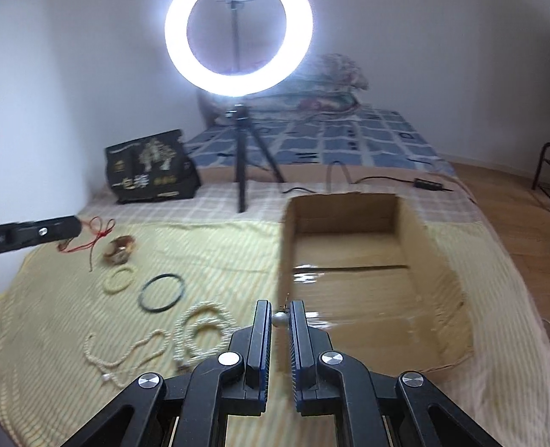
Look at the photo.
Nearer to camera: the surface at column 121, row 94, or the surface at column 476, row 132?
The surface at column 121, row 94
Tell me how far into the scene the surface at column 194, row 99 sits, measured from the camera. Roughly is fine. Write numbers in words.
Forty-four inches
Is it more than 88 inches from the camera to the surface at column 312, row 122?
No
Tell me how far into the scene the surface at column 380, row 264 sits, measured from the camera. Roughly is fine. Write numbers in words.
Twelve inches
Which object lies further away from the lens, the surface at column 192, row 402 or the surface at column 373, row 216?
The surface at column 373, row 216
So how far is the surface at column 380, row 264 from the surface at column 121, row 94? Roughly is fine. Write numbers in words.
Thirty-five inches
